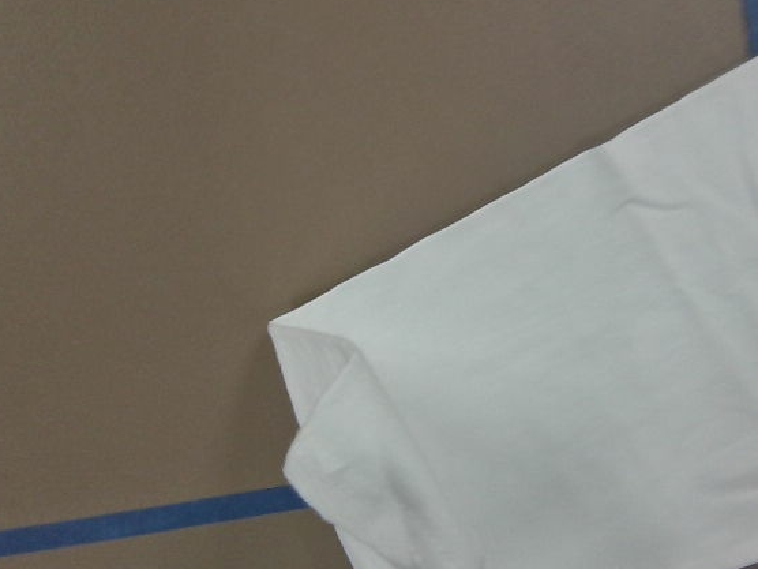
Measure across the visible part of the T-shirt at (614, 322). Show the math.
Actual span: about 18.0 cm
Edge pixels: (537, 179), (746, 564)
Apparent span = sqrt((746 - 537)^2 + (564 - 179)^2) = 438 px
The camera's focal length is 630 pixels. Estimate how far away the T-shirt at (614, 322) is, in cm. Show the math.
Distance = focal length * actual span / apparent span = 630 * 18.0 / 438 = 25.9 cm
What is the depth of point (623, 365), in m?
0.261
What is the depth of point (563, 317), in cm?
25.8
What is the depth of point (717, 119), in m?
0.266
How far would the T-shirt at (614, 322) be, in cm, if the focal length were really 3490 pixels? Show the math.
Distance = focal length * actual span / apparent span = 3490 * 18.0 / 438 = 143.4 cm
